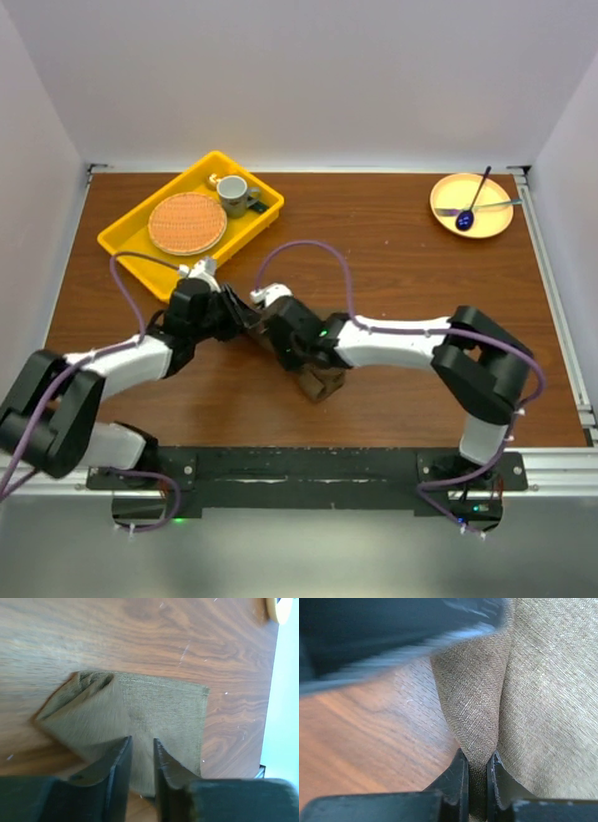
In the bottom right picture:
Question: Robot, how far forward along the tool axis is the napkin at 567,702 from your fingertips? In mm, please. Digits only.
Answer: 30

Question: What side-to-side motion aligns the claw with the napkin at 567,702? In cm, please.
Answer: 6.1 right

